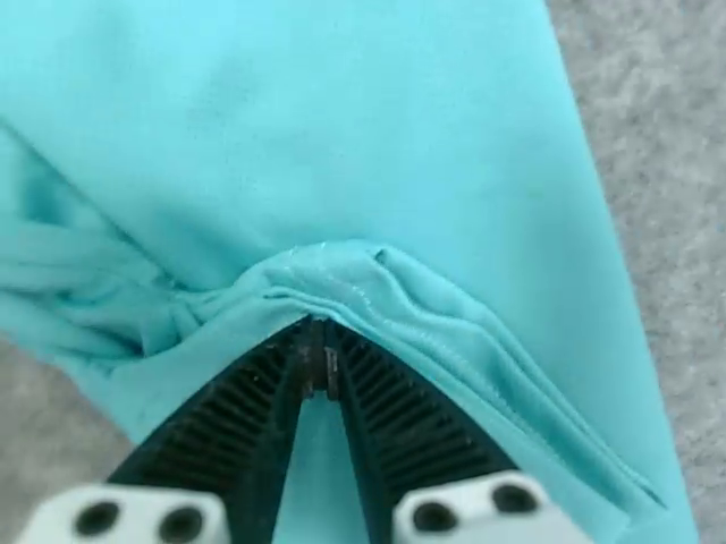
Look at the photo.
Question: Which one is less deep in the scene, pixel column 149, row 133 or pixel column 618, row 426?
(1) pixel column 618, row 426 (2) pixel column 149, row 133
Answer: 2

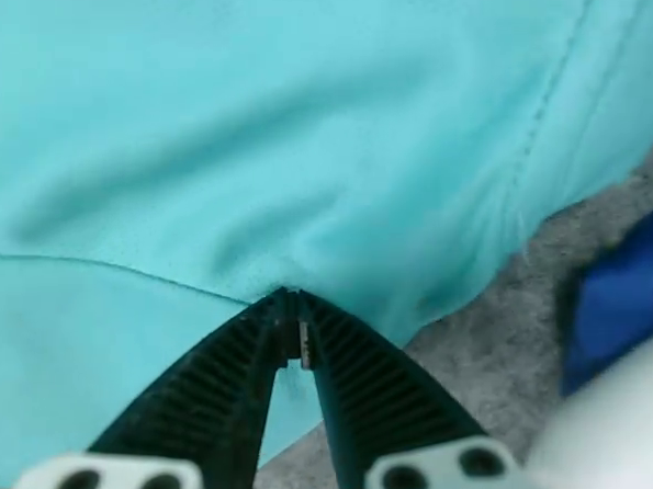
Question: Which one is less deep in the scene, pixel column 214, row 293 or pixel column 612, row 336?
(1) pixel column 214, row 293 (2) pixel column 612, row 336
Answer: 2

